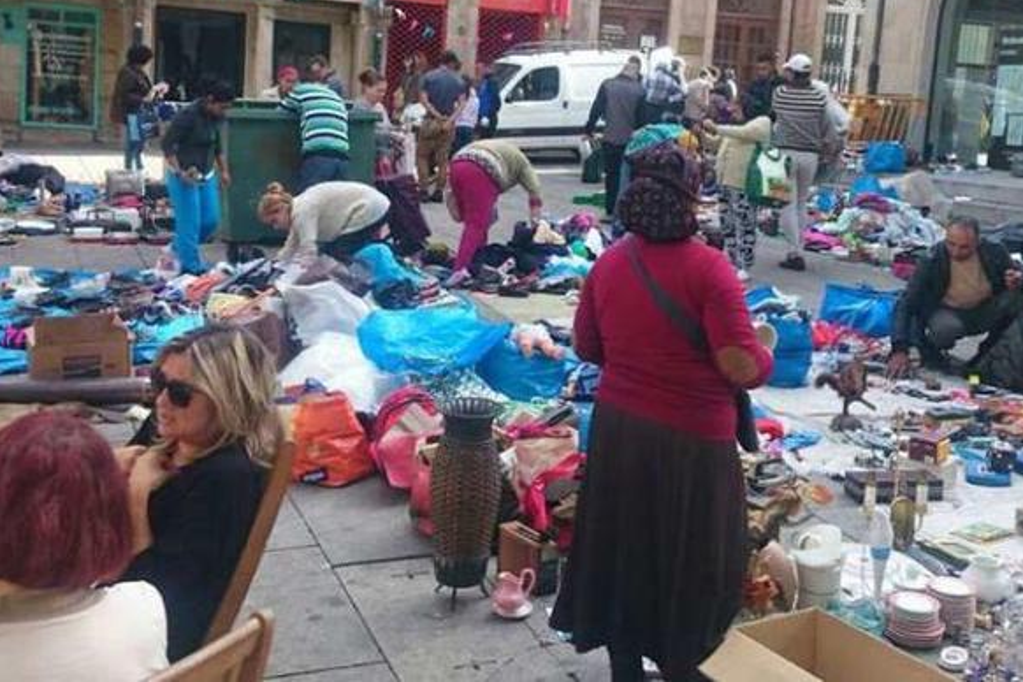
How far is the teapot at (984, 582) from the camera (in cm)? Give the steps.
Endpoints: (973, 556), (1003, 600)
True size ≈ 19.3 cm
Size in pixels = √((1003 - 973)² + (600 - 556)²) = 53 px
Focal length ≈ 1290 px
Depth = focal length × true size / size in pixels = 1290 × 19.3 / 53 = 469.8 cm
